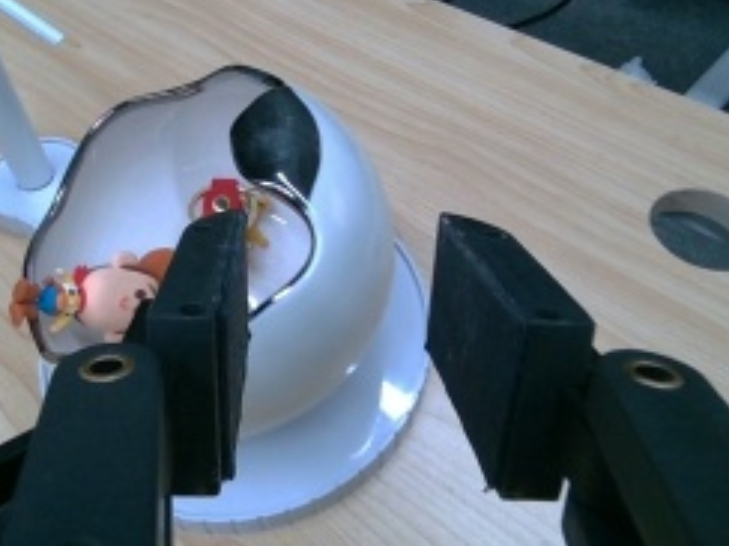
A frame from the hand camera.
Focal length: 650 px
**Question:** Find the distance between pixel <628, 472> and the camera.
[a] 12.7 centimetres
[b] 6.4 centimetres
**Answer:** [b]

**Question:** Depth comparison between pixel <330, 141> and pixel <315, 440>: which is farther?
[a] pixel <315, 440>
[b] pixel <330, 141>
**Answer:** [a]

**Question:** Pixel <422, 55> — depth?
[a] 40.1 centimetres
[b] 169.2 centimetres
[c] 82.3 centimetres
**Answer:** [a]

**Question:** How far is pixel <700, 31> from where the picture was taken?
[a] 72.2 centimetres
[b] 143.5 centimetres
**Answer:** [b]

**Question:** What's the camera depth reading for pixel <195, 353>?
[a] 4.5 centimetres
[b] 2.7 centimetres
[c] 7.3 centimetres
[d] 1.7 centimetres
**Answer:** [c]

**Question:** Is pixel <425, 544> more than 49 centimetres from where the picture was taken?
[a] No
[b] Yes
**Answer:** [a]

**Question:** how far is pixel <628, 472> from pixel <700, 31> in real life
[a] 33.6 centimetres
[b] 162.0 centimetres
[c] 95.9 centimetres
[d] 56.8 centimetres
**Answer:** [b]

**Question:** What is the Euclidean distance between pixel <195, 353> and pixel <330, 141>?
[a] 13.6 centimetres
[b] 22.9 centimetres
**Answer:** [a]

